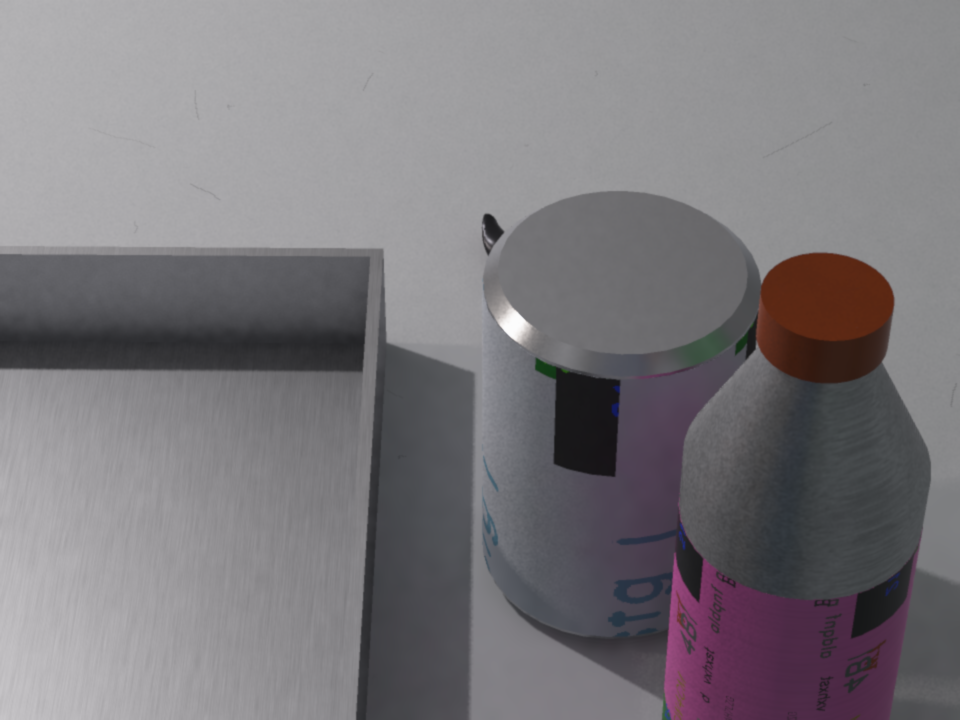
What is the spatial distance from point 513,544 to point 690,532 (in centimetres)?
10.9

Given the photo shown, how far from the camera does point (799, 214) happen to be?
0.854 meters

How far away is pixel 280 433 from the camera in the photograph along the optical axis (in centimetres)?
77.3

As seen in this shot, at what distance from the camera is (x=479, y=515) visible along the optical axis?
752mm

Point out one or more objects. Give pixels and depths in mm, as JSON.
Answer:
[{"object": "can", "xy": [602, 398], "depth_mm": 647}]

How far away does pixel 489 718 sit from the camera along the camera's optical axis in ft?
2.280

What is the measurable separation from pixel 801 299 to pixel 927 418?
23.0 cm

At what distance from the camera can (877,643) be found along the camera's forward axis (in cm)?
61.1

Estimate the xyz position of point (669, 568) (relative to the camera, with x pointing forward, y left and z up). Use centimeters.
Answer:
(69.5, -5.2, -5.8)

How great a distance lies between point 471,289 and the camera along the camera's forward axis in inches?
32.53

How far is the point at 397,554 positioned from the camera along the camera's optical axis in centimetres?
74.0

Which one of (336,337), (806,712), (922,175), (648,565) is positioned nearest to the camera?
(806,712)

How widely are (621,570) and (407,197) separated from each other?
0.214 meters

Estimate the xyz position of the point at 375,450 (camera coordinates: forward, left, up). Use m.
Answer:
(0.739, 0.031, -0.027)

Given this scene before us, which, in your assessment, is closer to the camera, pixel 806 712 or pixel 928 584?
pixel 806 712

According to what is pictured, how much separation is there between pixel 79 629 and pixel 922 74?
383 millimetres

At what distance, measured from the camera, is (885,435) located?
0.578 metres

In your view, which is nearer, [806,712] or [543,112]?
[806,712]
